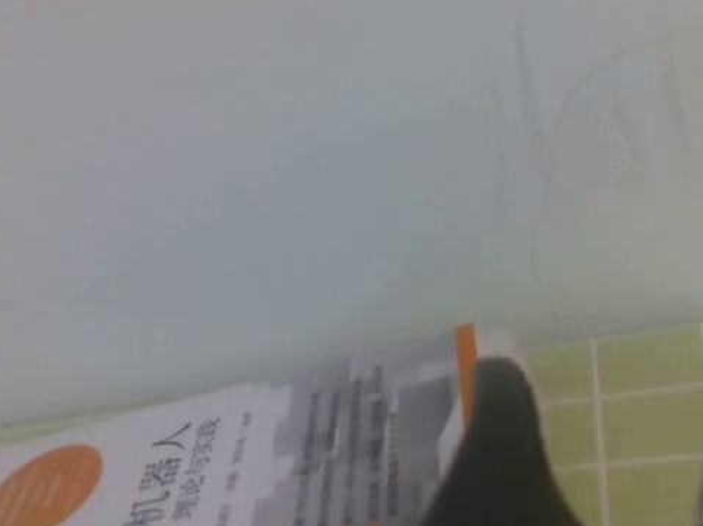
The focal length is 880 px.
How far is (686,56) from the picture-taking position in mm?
345

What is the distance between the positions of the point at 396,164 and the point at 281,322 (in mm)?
112

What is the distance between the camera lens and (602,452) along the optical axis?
354 millimetres

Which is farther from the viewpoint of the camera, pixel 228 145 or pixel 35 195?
pixel 35 195

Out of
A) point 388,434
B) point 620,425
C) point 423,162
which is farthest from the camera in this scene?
point 423,162

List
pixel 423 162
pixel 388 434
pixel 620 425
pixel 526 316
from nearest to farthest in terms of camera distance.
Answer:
pixel 388 434 → pixel 620 425 → pixel 423 162 → pixel 526 316

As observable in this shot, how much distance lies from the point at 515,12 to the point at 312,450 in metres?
0.187

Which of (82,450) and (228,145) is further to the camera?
(228,145)

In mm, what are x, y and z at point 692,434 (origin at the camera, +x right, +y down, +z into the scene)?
(134, 68, 346)

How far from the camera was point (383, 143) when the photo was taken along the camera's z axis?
15.35 inches

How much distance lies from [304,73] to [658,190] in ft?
0.524

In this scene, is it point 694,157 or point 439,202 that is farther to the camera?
point 439,202

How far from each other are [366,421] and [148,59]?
189mm

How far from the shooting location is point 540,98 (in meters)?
0.365

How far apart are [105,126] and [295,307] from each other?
0.414ft

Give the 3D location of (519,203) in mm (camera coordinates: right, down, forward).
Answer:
(75, -27, 393)

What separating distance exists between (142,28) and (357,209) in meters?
0.123

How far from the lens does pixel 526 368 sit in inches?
16.33

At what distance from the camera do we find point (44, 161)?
43.2 centimetres

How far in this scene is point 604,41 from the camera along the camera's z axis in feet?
1.141

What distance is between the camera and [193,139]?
0.408m

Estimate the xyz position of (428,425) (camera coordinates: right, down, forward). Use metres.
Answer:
(0.027, 0.057, 0.305)

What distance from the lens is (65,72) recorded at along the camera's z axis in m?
0.403
